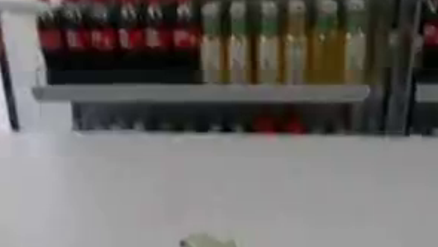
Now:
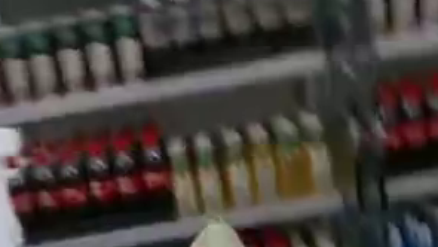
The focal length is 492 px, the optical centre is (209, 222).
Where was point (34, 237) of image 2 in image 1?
[58, 77]
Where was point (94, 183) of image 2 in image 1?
[122, 31]
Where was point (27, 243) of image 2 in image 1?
[50, 82]
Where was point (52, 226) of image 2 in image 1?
[77, 69]
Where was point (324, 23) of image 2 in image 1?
out of view
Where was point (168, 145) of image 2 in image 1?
[203, 5]
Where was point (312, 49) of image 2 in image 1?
out of view
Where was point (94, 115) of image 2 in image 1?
out of view
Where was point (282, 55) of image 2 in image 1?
out of view
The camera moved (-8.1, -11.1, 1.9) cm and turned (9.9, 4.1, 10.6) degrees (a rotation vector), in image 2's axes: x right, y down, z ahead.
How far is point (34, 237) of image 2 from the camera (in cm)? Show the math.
In image 1: (58, 77)
Lens distortion: small
Corrected for the turn = (58, 77) rotated by (-9.9, -4.1, -10.6) degrees = (7, 196)
Parallax in y = 196 - 237 = -41 px
Pixels from centre = 196 - 222 = -26 px
Depth = (focal length · move down - pixels from centre · move ahead) / parallax = (492 · (-11.1) - (-26) · 1.9) / (-41) = (-5461.2 - (-49.4)) / (-41) = -5411.8 / (-41) = 132.0 cm
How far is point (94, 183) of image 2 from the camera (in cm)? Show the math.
In image 1: (122, 31)
Lens distortion: small
Corrected for the turn = (122, 31) rotated by (-9.9, -4.1, -10.6) degrees = (65, 142)
Parallax in y = 142 - 183 = -41 px
Pixels from centre = 142 - 222 = -80 px
Depth = (focal length · move down - pixels from centre · move ahead) / parallax = (492 · (-11.1) - (-80) · 1.9) / (-41) = (-5461.2 - (-152)) / (-41) = -5309.2 / (-41) = 129.5 cm
